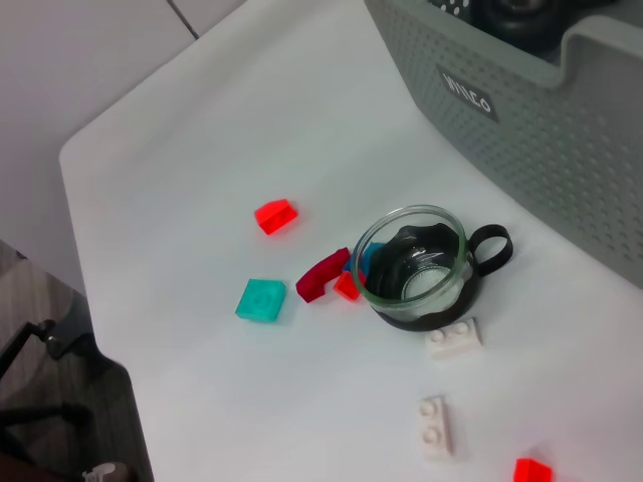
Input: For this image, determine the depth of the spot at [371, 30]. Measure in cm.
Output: about 63.1 cm
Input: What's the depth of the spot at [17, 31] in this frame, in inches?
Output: about 28.5 in
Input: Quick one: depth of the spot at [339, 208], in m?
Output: about 0.504 m
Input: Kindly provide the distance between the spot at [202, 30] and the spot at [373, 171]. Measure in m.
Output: about 0.431 m
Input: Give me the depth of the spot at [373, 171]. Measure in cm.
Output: about 50.9 cm
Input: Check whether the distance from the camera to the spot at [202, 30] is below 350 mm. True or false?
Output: false
